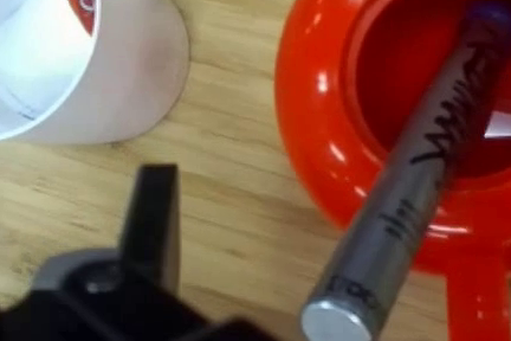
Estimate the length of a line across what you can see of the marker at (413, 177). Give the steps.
Real size ≈ 1.3 cm
Edge pixels: (386, 162), (442, 193)
Size in the image = sqrt((442 - 386)^2 + (193 - 162)^2) = 64 px
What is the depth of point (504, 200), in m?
0.203
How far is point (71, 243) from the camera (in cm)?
32.2
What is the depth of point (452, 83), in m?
0.212
